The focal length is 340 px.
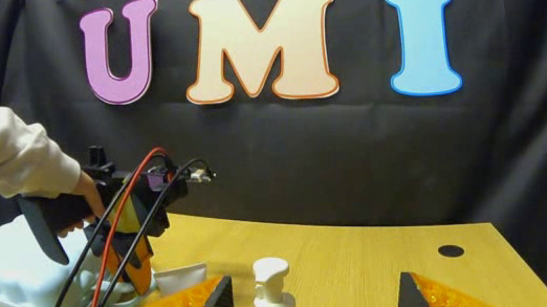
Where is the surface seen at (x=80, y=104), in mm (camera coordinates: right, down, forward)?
(-596, -158, 894)

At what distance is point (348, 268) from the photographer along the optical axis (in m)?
0.595

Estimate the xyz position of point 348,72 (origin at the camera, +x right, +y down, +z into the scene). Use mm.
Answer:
(169, -210, 734)

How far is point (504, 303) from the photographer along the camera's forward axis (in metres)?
0.395

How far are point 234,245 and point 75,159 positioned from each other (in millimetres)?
611

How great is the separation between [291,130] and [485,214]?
1.818ft

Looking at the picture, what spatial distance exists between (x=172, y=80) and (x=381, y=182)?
0.599 metres

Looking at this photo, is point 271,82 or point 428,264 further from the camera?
point 271,82

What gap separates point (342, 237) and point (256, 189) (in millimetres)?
249

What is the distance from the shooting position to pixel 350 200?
786 mm

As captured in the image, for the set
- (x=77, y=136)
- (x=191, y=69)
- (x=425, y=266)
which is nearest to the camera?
(x=425, y=266)

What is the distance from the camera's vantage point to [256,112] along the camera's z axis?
785 mm

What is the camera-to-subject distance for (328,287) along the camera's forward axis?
0.540 meters

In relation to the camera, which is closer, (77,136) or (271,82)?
(271,82)

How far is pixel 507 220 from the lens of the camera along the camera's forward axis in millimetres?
703

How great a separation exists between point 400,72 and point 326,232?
45.8 centimetres

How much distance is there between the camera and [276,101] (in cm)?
77.2

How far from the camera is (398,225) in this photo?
0.778 m

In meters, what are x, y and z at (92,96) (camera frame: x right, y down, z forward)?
(-0.541, -0.178, 0.878)

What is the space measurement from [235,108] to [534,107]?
0.742 meters

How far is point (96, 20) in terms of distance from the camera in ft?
2.754

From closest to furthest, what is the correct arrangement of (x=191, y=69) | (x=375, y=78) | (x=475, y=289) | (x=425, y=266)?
(x=475, y=289) < (x=425, y=266) < (x=375, y=78) < (x=191, y=69)
